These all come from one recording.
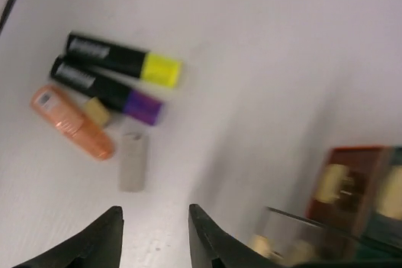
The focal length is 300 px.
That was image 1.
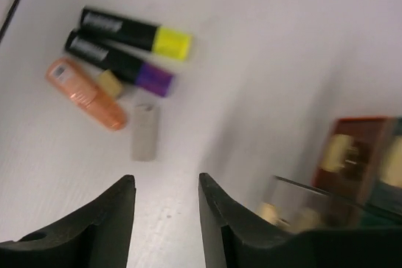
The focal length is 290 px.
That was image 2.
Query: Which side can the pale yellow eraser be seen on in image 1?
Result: Left
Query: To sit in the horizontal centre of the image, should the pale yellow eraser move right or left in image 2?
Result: Right
